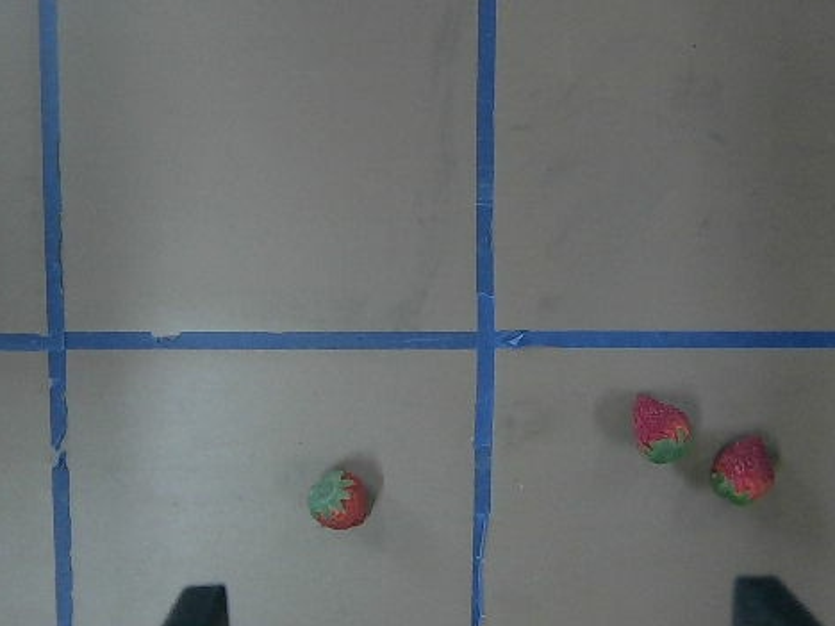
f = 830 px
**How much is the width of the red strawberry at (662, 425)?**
2.8 cm

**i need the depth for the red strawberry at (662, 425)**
44.5 cm

